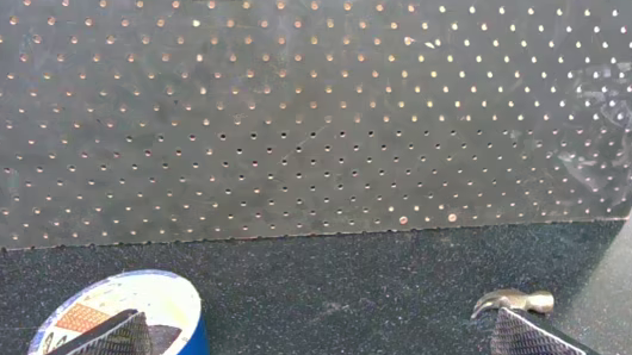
I want to know how far the spot at (91, 122) is from the camera. Reply in plain English.
=> I'd say 32.5 centimeters.
quick q: the spot at (624, 12) under 64 centimeters from the cam? (Y/N)
=> Y.
Find the real distance, not the image one, between the spot at (91, 122) and the spot at (624, 12). Reply in plain English.
=> Just about 45.2 centimeters.
Could you estimate how far the spot at (177, 327) is from the camera? Reply in plain English.
=> 28.2 centimeters from the camera.
Quick sanity check: the spot at (209, 88) more than 14 centimeters out from the camera? (Y/N)
=> Y.
how far away is the spot at (327, 290) from the spot at (209, 88)
Reply in plain English.
=> I get 19.1 centimeters.
Depth of the spot at (273, 126) from the viewer? Reply in plain English.
=> It's about 33.9 centimeters away.
Which is farther out, the spot at (327, 290) or the spot at (605, 130)? Reply in plain English.
=> I'd go with the spot at (605, 130).
